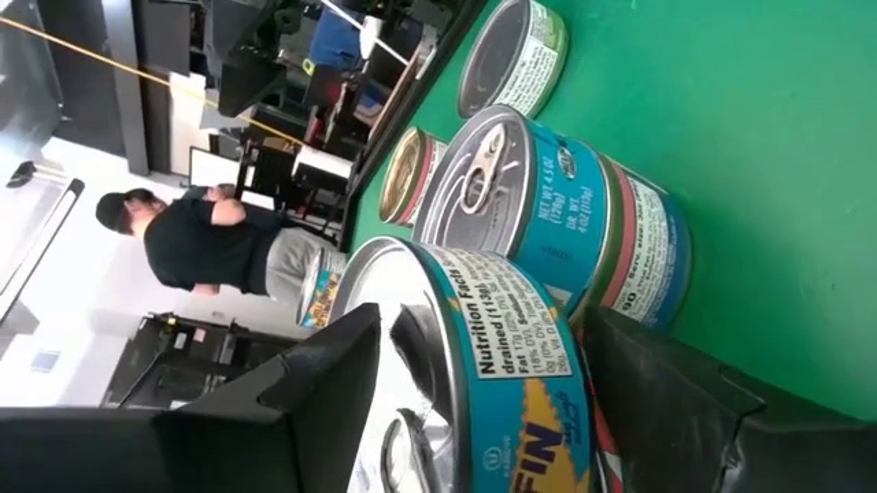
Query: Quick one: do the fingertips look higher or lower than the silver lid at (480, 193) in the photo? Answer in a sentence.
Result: In the photo, the fingertips appear lower than the silver lid at (480, 193).
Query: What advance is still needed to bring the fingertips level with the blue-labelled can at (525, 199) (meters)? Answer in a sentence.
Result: The blue-labelled can at (525, 199) lies ahead of the gripper tips, along the gripper axis, by 0.027 meters.
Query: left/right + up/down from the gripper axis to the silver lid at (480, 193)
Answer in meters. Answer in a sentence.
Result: The alignment correction needed for the silver lid at (480, 193) in gripper coordinates is 0.003 meters to the right and 0.021 meters up.
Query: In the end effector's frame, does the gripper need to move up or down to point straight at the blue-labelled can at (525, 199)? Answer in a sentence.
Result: To aim directly at the blue-labelled can at (525, 199), the end effector must shift, in its own frame, up.
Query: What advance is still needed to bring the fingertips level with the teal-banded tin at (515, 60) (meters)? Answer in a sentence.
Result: The teal-banded tin at (515, 60) lies ahead of the gripper tips, along the gripper axis, by 0.192 meters.
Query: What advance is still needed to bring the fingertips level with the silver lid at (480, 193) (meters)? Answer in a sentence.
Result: The silver lid at (480, 193) lies ahead of the gripper tips, along the gripper axis, by 0.053 meters.
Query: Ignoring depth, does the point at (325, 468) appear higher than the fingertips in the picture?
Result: No.
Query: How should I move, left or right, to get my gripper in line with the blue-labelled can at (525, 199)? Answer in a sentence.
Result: The blue-labelled can at (525, 199) lies to the gripper's right.
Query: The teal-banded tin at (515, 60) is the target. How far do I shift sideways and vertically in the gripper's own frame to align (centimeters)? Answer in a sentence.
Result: The sideways and vertical offset from the gripper's axis to the teal-banded tin at (515, 60) is 3.3 centimeters to the right and 7.1 centimeters up.
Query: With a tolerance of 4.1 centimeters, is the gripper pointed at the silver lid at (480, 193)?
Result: yes
